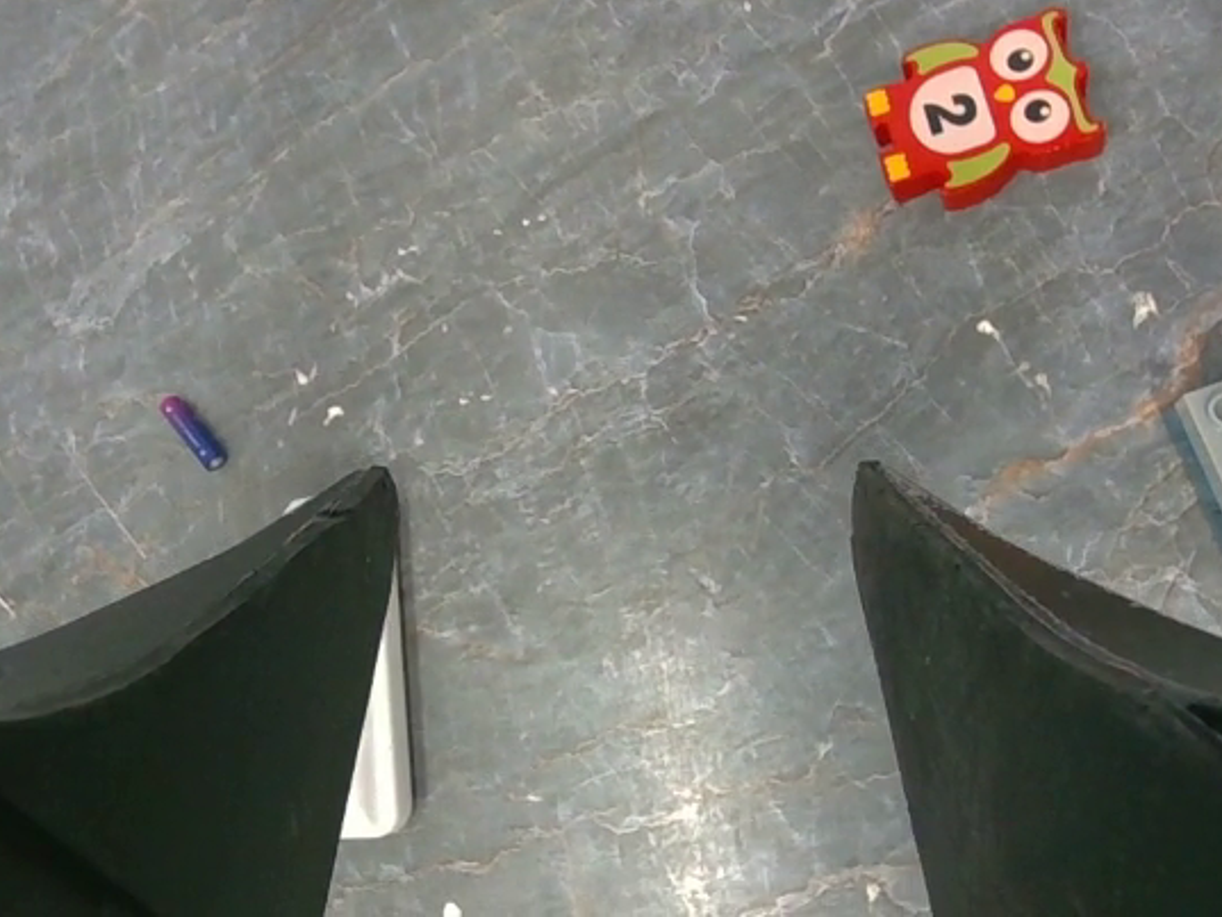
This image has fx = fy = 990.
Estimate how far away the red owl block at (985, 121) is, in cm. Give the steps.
Actual size ≈ 5.1 cm
Opposite edges: (961, 41), (1005, 183)
Size in pixels = √((1005 − 961)² + (183 − 41)²) = 149 px
Depth = focal length × actual size ÷ size in pixels = 990 × 5.1 ÷ 149 = 33.9 cm
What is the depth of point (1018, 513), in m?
0.316
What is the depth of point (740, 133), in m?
0.376
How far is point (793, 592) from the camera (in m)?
0.339
